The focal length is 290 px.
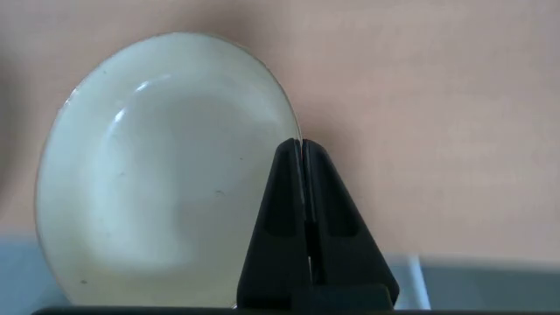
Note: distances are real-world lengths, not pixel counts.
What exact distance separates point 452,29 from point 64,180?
263 millimetres

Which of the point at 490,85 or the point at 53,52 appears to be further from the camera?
the point at 53,52

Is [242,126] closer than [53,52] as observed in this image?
Yes

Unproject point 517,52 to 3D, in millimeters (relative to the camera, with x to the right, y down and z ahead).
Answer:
(149, -67, 180)

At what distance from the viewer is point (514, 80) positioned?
0.175 m

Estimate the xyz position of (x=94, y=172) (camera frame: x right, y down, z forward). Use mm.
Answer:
(-111, 9, 170)

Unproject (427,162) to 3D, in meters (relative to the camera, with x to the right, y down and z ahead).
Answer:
(0.087, 0.003, 0.170)

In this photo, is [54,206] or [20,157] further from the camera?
[20,157]

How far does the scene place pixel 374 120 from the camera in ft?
0.605

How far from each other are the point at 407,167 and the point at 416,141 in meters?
0.018

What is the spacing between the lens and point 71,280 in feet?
0.486

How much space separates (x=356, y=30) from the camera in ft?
0.680

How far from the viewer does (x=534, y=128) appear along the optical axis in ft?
0.540

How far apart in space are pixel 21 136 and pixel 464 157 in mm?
351

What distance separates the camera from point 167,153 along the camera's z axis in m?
0.168

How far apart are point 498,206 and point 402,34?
0.125 m

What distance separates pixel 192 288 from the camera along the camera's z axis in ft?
0.507

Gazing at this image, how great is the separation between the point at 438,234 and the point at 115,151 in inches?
7.62

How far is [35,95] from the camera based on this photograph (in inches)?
10.16

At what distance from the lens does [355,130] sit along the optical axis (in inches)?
7.27

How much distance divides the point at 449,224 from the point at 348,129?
0.079m
